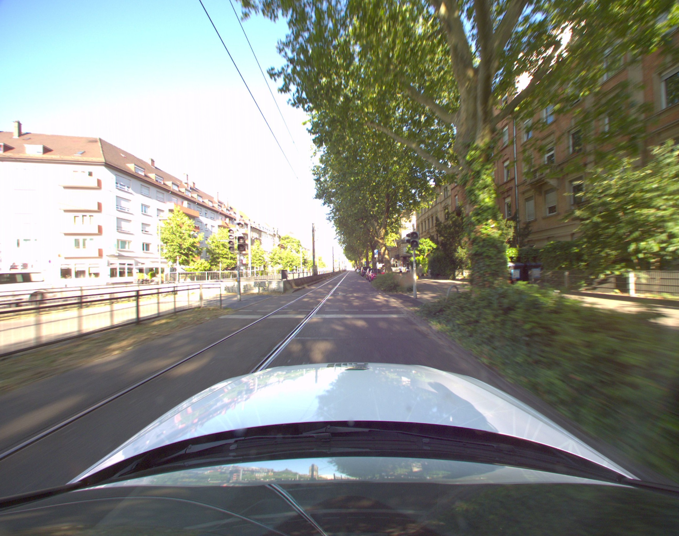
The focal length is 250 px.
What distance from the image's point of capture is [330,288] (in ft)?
64.0

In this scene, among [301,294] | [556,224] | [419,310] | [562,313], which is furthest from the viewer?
[556,224]

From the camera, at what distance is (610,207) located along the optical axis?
9.13m

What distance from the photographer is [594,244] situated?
1028 cm

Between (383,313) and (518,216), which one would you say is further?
(518,216)

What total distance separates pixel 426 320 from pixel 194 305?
26.7ft

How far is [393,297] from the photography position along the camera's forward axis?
12379mm

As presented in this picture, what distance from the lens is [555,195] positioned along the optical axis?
63.1 feet

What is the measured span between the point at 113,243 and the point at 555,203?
48302 mm

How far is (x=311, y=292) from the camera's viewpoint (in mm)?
15449

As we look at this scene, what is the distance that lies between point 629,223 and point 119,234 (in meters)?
47.3

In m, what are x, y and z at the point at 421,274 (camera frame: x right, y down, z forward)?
(9.27, 1.00, 30.53)

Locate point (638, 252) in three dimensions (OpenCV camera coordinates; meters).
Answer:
(11.51, -0.55, 9.96)

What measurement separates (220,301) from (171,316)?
3.85 m

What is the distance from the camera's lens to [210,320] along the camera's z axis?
6939 millimetres

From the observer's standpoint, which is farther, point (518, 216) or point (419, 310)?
point (518, 216)

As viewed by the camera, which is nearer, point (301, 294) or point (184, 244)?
point (301, 294)

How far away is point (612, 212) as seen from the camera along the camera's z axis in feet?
30.9

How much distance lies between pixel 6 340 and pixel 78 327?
5.29 feet

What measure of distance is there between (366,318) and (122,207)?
4278 cm

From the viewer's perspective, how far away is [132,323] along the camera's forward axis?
6.14 metres

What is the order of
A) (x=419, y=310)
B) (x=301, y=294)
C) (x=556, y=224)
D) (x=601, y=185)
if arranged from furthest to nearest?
(x=556, y=224), (x=301, y=294), (x=601, y=185), (x=419, y=310)

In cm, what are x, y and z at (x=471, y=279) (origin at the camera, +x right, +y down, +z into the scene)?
(330, 32, 660)
